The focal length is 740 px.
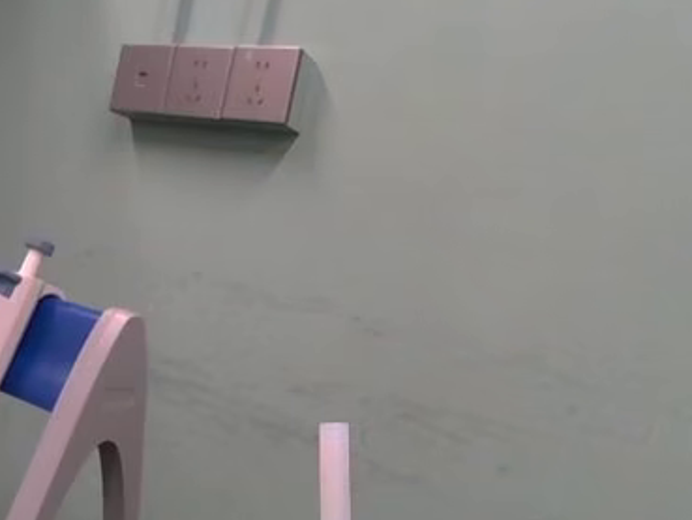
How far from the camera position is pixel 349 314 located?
0.785m

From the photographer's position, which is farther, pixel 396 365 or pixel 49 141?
pixel 49 141

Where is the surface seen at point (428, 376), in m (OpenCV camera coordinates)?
(0.081, 0.117, 0.739)

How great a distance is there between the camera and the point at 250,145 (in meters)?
0.869

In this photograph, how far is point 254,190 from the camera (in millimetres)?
858

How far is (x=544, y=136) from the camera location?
0.729m

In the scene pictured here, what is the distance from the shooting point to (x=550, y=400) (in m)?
0.688

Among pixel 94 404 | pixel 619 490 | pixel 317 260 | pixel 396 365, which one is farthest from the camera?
pixel 317 260

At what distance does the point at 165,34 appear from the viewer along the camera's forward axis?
943 mm

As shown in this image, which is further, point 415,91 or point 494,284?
point 415,91

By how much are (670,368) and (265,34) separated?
1.856 feet

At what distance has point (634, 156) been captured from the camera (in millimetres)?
692

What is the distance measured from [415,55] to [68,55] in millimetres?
505

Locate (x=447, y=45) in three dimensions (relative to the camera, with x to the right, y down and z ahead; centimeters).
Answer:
(10.2, -21.8, 78.4)

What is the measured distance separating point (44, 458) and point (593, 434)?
0.475 metres

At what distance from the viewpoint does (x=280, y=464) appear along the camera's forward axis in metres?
0.791

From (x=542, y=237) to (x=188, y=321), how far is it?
0.415m

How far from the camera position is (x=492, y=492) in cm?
69.5

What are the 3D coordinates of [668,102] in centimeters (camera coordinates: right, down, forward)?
(28.5, -13.9, 68.7)

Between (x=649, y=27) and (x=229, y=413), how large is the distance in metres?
0.573

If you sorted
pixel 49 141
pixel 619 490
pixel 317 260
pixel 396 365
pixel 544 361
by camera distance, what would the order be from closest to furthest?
pixel 619 490
pixel 544 361
pixel 396 365
pixel 317 260
pixel 49 141

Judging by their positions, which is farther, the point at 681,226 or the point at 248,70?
the point at 248,70

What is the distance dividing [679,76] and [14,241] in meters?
0.837
